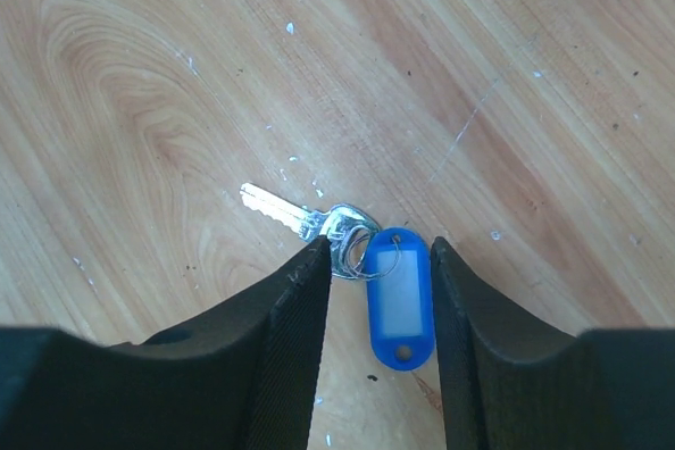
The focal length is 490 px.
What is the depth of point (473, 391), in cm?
6.5
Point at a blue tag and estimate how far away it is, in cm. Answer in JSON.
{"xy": [398, 256], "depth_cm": 16.5}
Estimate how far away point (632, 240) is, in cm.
16.1
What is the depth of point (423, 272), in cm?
16.5
